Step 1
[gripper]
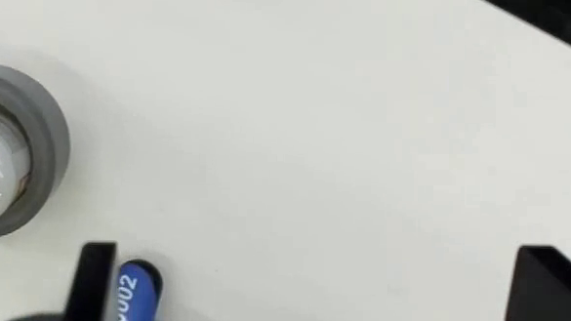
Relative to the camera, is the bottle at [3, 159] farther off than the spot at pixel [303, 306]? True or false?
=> false
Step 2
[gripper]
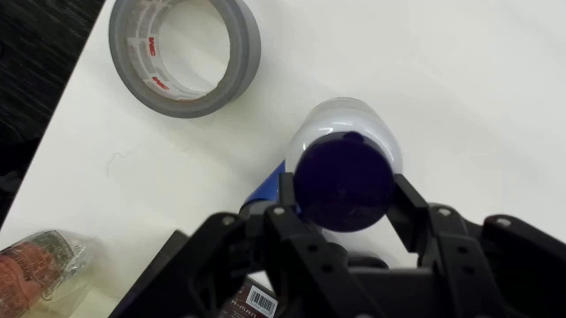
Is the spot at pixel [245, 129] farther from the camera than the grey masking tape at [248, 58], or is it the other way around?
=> the spot at pixel [245, 129]
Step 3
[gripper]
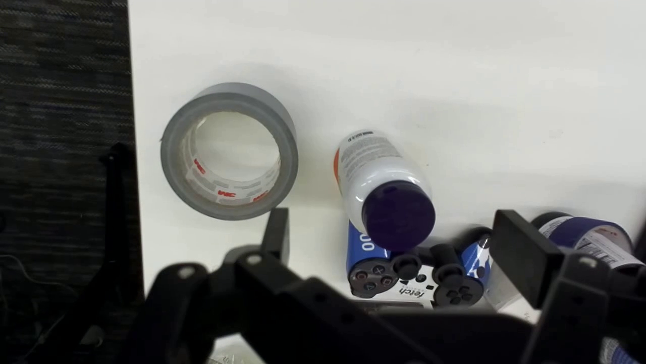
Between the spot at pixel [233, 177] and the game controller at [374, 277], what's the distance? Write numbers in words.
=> sixteen centimetres
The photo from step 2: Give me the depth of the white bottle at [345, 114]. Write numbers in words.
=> seventeen centimetres
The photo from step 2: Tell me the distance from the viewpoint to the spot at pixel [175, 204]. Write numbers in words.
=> thirty-two centimetres
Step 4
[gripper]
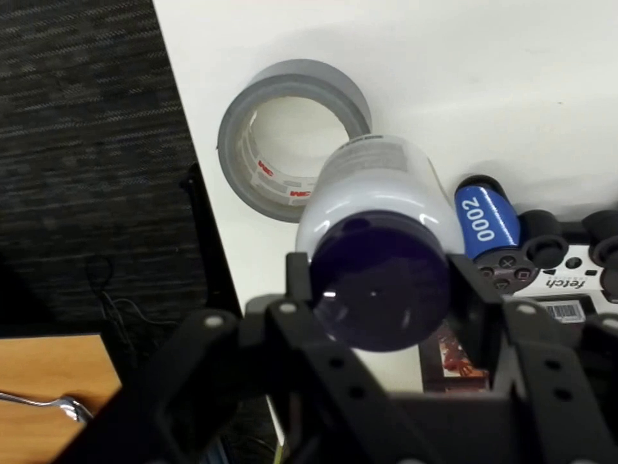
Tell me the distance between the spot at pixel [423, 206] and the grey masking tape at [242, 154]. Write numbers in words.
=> nineteen centimetres
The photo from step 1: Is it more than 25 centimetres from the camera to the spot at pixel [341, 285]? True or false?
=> true
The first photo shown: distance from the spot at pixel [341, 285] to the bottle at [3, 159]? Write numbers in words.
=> twenty-four centimetres
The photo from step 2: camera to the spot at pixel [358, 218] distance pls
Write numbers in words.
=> fifteen centimetres
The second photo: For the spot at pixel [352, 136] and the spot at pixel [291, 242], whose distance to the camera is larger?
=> the spot at pixel [352, 136]
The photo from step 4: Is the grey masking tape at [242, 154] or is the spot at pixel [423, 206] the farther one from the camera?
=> the grey masking tape at [242, 154]
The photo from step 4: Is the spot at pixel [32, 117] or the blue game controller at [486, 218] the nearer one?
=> the blue game controller at [486, 218]
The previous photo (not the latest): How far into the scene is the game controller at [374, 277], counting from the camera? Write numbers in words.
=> thirty-four centimetres
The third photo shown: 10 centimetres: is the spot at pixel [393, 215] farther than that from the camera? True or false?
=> true
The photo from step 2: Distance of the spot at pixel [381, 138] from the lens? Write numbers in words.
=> sixteen centimetres
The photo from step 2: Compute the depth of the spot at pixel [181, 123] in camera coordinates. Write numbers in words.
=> thirty centimetres
